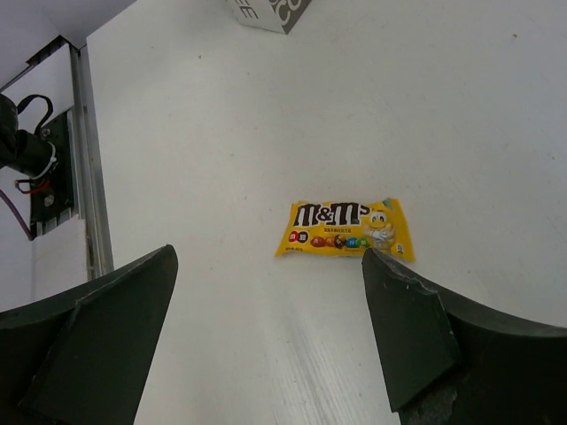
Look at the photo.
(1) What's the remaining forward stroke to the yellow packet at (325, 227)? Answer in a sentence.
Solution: Ignoring sideways offset, the yellow packet at (325, 227) is ahead of the fingertips along the gripper's pointing direction by 11.8 cm.
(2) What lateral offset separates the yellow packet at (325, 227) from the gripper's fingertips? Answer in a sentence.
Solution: The lateral offset of the yellow packet at (325, 227) from the gripper fingertips is 4.5 cm to the right.
